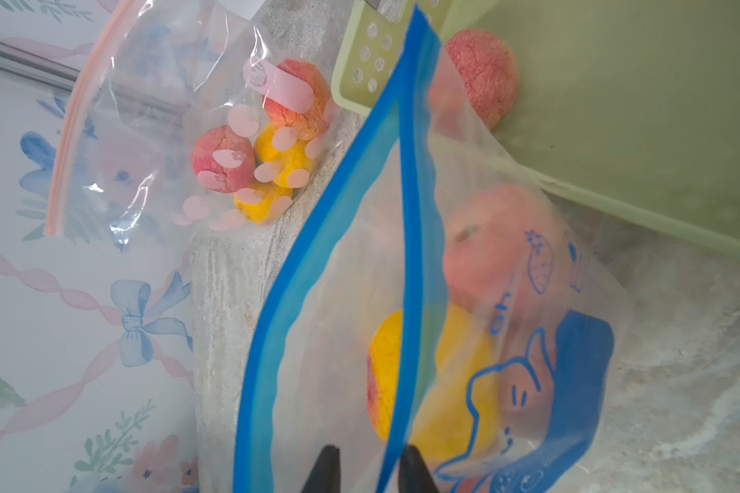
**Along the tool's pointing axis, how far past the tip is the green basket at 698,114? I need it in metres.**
0.144

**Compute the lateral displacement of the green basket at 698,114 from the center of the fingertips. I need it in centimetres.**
right 17.8

